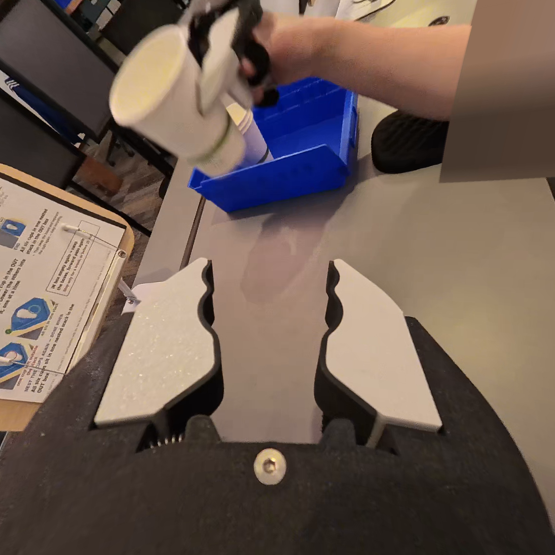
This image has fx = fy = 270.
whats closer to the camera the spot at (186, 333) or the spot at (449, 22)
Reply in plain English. Depth-wise, of the spot at (186, 333) and the spot at (449, 22), the nearer is the spot at (186, 333).
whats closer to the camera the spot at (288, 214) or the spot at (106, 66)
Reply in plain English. Depth-wise, of the spot at (288, 214) and the spot at (106, 66), the nearer is the spot at (288, 214).
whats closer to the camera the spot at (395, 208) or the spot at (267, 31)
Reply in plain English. Depth-wise, of the spot at (395, 208) and the spot at (267, 31), the nearer is the spot at (267, 31).
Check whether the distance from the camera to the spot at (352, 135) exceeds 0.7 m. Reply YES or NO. NO
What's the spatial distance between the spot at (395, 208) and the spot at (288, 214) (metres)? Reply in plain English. A straight line from the spot at (395, 208) to the spot at (288, 214) would be 0.185 m long.
